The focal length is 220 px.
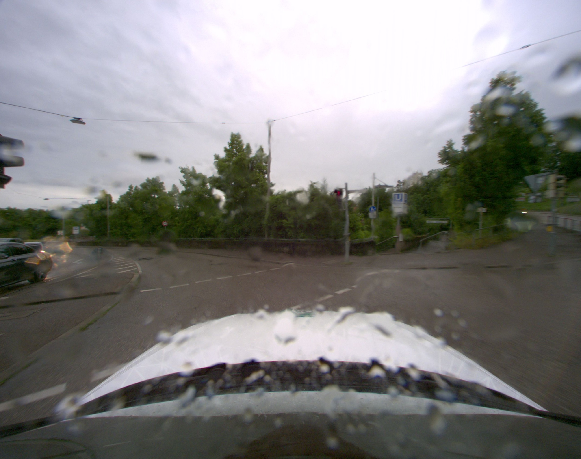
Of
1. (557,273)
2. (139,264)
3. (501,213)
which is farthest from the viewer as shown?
(501,213)

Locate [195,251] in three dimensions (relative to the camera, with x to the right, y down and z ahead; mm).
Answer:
(-8398, 1989, 18501)

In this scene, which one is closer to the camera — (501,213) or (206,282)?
(206,282)

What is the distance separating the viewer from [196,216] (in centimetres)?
2518

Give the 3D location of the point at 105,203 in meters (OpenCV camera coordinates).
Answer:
(-34.59, -4.51, 39.66)

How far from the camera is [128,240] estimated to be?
35.9 m

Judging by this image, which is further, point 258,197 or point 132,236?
point 132,236

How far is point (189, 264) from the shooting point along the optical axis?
37.6 feet

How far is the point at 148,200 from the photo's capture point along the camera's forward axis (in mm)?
29624

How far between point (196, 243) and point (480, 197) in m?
23.9

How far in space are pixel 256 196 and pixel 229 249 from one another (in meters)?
5.34

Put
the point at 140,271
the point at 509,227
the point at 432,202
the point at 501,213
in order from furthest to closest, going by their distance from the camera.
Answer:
the point at 432,202 > the point at 501,213 > the point at 509,227 > the point at 140,271

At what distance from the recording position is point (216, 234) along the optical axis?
968 inches

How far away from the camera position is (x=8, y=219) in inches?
2457

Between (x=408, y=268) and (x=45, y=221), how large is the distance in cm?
10718

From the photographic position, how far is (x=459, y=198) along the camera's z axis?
1444 centimetres

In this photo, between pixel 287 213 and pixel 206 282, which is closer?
pixel 206 282

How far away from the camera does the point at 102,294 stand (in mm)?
5645

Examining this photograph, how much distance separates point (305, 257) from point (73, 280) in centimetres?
951

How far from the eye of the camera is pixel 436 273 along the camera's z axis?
22.0 feet

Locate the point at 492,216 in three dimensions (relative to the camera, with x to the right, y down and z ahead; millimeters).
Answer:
(12096, -718, 13277)

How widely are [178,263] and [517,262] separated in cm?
1485

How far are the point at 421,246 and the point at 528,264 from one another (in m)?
13.0
